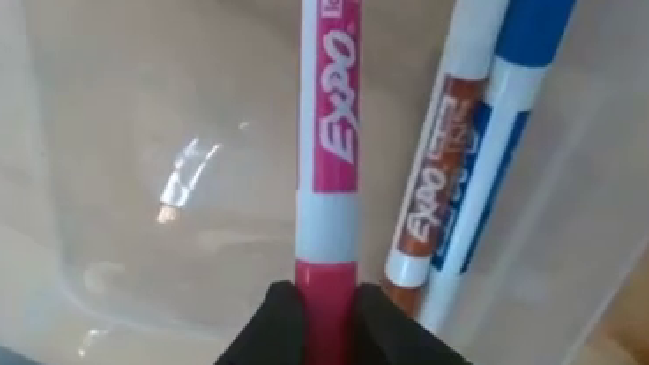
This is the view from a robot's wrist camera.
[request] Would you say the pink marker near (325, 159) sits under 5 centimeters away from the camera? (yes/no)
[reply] No
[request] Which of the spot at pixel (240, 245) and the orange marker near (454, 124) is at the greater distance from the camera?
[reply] The spot at pixel (240, 245) is the farther one.
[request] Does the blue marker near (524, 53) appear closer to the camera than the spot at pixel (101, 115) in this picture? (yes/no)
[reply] Yes
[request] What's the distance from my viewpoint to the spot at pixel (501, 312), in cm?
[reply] Roughly 17.5 centimeters.
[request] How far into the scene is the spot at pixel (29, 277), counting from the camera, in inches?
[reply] I'd say 7.5 inches.
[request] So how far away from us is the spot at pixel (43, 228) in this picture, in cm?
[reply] Around 17.6 centimeters.
